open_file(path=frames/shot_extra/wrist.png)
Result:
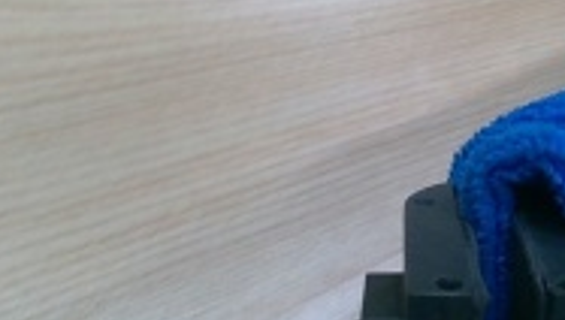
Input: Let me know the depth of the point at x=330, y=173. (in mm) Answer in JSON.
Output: {"result_mm": 149}
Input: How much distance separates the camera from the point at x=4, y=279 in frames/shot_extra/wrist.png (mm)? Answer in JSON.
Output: {"result_mm": 132}
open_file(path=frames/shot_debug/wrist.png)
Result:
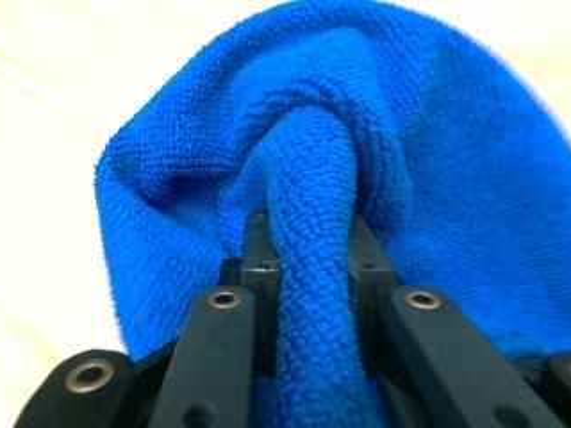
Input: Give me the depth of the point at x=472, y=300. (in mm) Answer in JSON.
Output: {"result_mm": 113}
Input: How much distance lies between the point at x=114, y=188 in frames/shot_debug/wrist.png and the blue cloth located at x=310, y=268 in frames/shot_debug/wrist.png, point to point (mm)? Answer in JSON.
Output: {"result_mm": 75}
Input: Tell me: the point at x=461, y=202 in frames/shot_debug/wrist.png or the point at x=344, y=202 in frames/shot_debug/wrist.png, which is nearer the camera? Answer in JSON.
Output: {"result": "point at x=344, y=202 in frames/shot_debug/wrist.png"}
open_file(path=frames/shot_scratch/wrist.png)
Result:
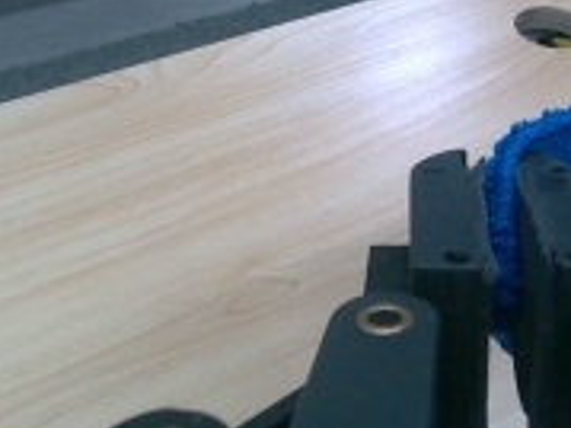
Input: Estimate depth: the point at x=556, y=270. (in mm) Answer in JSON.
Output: {"result_mm": 73}
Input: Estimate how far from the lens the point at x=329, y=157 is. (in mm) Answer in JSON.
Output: {"result_mm": 358}
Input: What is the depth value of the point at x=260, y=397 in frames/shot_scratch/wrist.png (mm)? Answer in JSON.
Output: {"result_mm": 275}
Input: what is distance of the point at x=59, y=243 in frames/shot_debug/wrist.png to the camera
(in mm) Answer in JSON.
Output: {"result_mm": 145}
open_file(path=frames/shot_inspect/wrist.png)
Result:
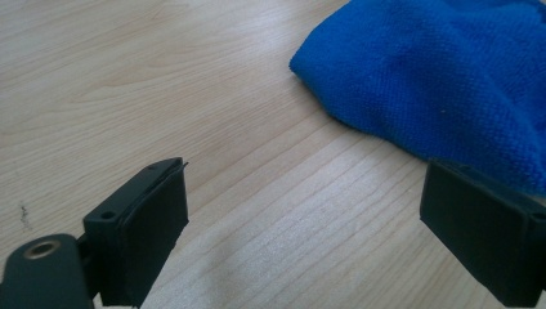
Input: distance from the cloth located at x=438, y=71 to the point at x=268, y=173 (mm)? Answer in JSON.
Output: {"result_mm": 93}
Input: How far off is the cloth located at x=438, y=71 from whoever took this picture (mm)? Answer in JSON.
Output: {"result_mm": 124}
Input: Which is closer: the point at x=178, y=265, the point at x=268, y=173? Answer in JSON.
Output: {"result": "point at x=178, y=265"}
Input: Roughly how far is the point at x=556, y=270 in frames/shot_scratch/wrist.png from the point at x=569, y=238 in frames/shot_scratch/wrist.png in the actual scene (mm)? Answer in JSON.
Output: {"result_mm": 7}
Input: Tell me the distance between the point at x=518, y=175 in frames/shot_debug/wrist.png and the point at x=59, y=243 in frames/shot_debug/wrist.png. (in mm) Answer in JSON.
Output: {"result_mm": 160}
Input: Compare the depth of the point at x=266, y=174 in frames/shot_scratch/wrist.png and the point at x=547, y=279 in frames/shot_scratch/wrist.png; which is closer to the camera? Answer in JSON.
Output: {"result": "point at x=547, y=279 in frames/shot_scratch/wrist.png"}
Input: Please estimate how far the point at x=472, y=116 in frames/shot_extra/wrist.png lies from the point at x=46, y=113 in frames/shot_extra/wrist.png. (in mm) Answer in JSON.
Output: {"result_mm": 98}
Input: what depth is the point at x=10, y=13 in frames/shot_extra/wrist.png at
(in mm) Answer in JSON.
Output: {"result_mm": 168}
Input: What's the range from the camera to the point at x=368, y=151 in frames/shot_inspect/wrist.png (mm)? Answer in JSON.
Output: {"result_mm": 151}
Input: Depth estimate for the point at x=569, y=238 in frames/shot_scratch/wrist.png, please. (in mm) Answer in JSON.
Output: {"result_mm": 78}
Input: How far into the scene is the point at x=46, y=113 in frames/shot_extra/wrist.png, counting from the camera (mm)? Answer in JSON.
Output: {"result_mm": 153}
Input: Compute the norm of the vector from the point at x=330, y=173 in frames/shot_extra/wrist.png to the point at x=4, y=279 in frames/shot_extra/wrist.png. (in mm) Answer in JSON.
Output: {"result_mm": 67}
